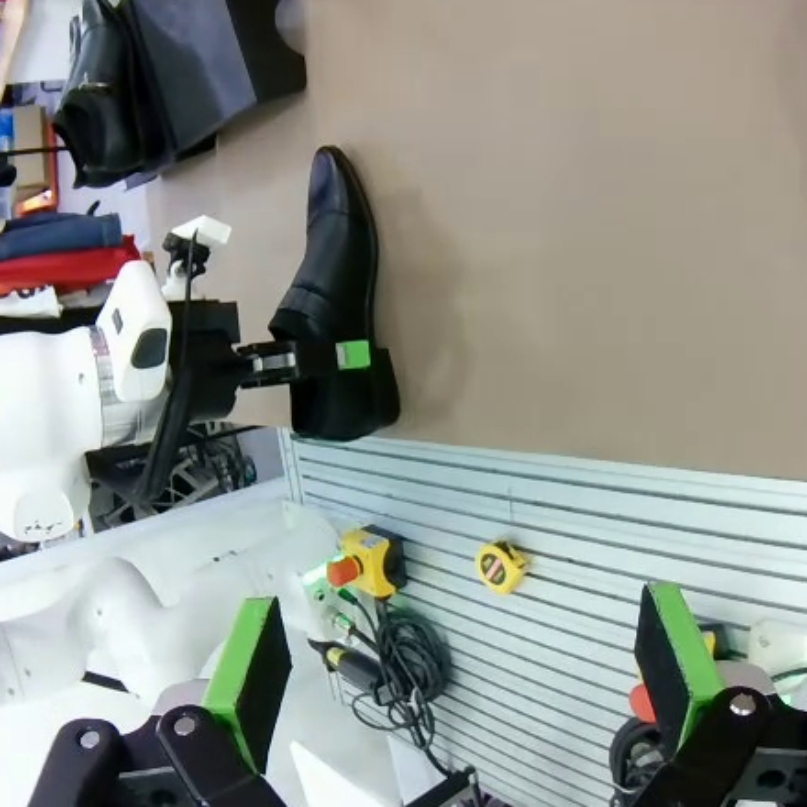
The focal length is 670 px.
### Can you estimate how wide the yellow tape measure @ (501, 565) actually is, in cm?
around 5.9 centimetres

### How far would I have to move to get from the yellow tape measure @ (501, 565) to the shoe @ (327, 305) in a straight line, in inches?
around 14.6 inches

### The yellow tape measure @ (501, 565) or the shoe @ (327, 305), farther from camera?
the yellow tape measure

